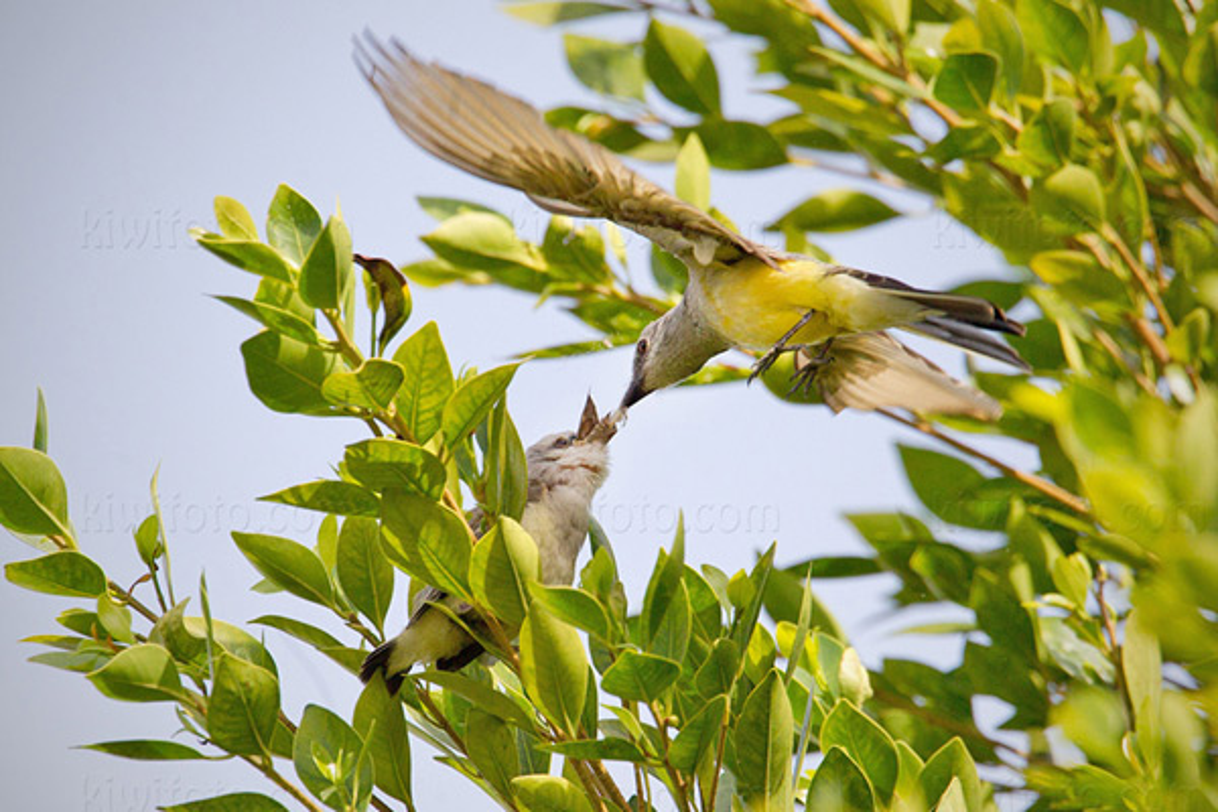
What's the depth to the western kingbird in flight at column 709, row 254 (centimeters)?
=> Roughly 63.8 cm.
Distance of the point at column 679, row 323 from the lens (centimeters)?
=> That's 67.9 cm.
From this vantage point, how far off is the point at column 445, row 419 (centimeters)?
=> About 46.5 cm from the camera.
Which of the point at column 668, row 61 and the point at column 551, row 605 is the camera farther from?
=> The point at column 668, row 61 is deeper.
